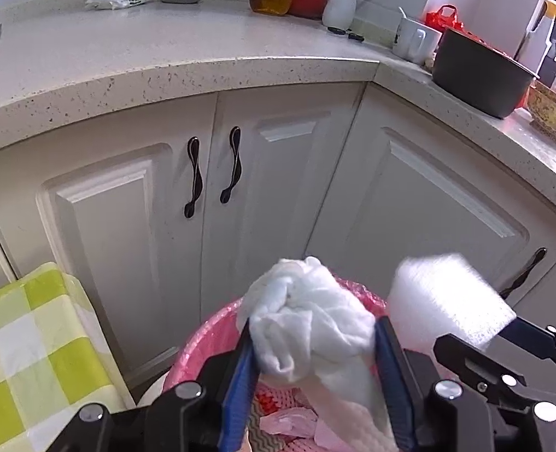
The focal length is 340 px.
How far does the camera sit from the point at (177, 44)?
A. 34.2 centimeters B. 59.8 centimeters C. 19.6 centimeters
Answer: A.
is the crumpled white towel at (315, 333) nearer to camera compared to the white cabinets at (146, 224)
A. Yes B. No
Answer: A.
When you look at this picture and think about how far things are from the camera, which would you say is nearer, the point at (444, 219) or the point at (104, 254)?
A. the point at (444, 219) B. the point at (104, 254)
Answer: B.
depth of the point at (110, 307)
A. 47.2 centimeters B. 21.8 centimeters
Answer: A.
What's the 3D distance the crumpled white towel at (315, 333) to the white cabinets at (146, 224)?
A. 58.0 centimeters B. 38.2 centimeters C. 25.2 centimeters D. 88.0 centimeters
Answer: B.
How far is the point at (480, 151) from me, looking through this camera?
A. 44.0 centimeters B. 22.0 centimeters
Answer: A.
